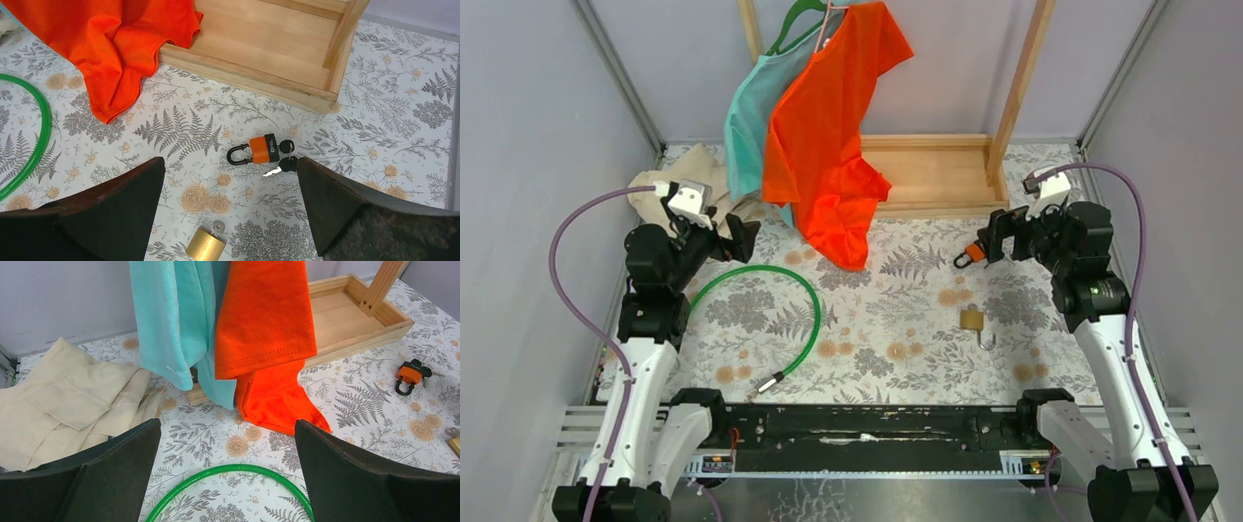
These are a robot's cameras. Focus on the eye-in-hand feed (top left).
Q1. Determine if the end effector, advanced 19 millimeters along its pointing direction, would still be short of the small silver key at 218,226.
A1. Yes

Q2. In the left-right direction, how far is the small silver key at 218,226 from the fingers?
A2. Left by 20 millimeters

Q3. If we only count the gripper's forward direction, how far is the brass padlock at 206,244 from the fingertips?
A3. 10 millimeters

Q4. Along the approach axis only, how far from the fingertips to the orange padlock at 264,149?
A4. 141 millimeters

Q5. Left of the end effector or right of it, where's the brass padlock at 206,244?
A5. Left

